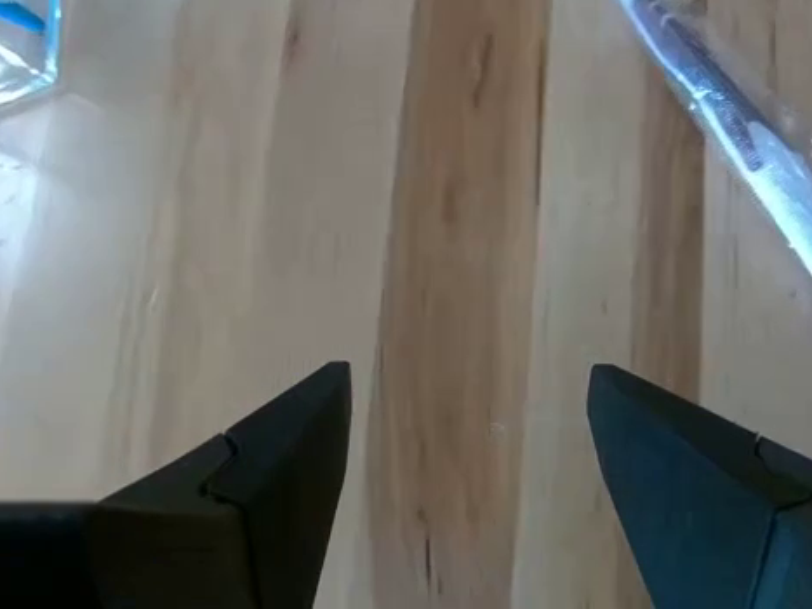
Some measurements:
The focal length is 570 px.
> What's the horizontal offset of the wrapped toothbrush near (x=779, y=192) from the tool tip in this view?
right by 0.080 metres
> how much further forward from the fingertips to the wrapped toothbrush near (x=779, y=192)
0.044 metres
> Do the fingers need to come up or go down in the wrist cam's view to aim at the wrapped toothbrush near (x=779, y=192)?
up
